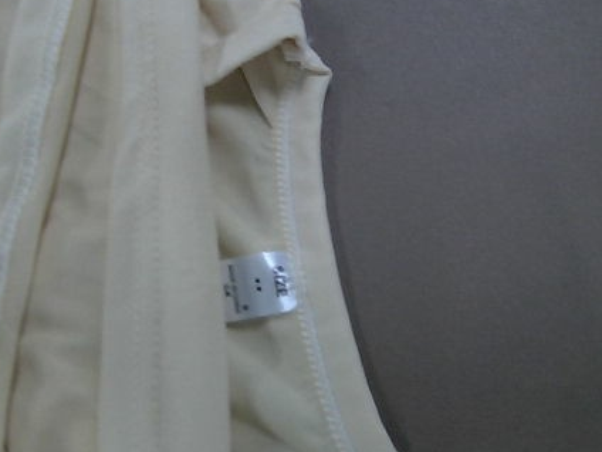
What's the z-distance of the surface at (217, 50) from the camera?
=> The depth is 23.4cm.
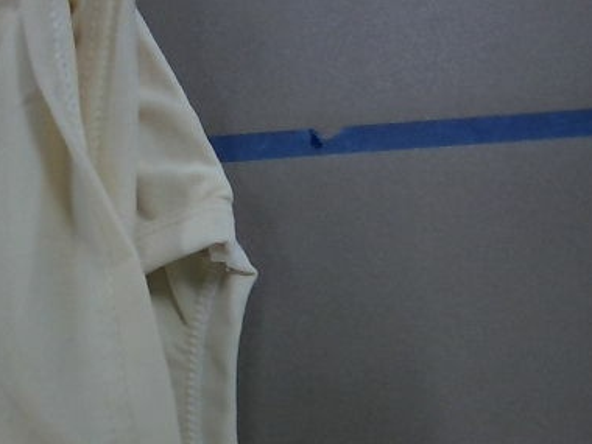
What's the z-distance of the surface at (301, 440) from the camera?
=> The depth is 22.9cm.
